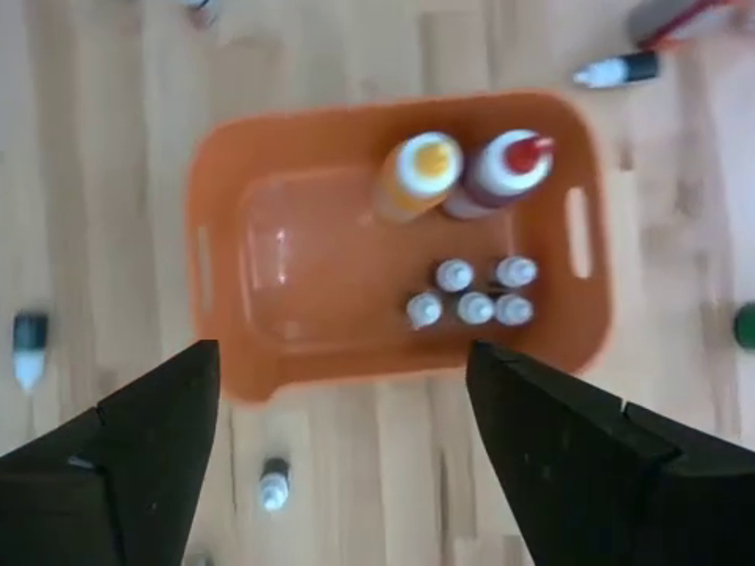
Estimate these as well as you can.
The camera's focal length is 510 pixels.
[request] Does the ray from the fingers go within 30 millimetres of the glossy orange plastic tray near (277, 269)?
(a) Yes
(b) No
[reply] (b)
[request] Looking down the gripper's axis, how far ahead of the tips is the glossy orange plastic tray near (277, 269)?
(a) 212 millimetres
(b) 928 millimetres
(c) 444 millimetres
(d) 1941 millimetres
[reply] (a)
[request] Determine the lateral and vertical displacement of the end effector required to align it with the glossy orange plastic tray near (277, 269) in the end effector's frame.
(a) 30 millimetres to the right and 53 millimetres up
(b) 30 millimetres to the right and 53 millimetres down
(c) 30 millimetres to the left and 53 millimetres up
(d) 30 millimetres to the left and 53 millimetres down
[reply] (d)
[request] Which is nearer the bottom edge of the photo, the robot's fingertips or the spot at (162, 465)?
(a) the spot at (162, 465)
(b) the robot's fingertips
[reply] (a)
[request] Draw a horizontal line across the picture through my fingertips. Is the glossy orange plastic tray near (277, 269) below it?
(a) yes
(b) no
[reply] (b)
